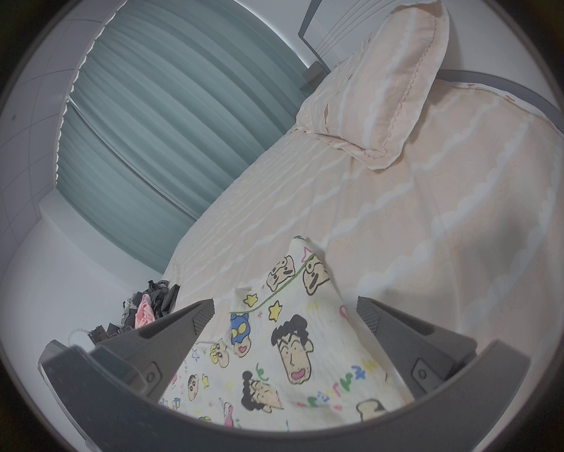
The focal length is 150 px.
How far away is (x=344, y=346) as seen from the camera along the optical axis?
0.09 meters

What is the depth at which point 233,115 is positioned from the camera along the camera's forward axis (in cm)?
102.3

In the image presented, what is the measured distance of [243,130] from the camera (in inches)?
43.63

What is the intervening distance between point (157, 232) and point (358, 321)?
217.3 cm

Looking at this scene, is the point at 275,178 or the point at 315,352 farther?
the point at 275,178

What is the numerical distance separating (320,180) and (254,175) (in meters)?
0.50

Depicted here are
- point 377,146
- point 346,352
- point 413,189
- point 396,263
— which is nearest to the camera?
point 346,352

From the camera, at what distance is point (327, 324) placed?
112mm

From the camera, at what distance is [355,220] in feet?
0.55

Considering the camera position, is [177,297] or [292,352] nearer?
[292,352]

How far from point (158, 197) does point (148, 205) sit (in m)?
0.20

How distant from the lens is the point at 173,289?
1.587 feet

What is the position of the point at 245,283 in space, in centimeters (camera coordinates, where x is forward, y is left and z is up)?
(24.0, 6.1, -9.5)

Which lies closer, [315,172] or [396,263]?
[396,263]

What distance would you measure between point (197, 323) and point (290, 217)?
0.22m

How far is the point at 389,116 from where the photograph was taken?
6.86 inches

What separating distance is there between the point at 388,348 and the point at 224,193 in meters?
1.14

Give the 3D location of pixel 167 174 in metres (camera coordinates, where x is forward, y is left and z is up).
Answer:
(1.217, 1.118, 0.509)

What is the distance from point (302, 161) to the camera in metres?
0.38

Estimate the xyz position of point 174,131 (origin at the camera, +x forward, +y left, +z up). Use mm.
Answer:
(1008, 933, 822)

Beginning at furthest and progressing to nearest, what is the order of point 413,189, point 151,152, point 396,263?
point 151,152, point 413,189, point 396,263

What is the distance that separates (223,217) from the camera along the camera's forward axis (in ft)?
2.02

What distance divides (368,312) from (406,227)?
0.325ft
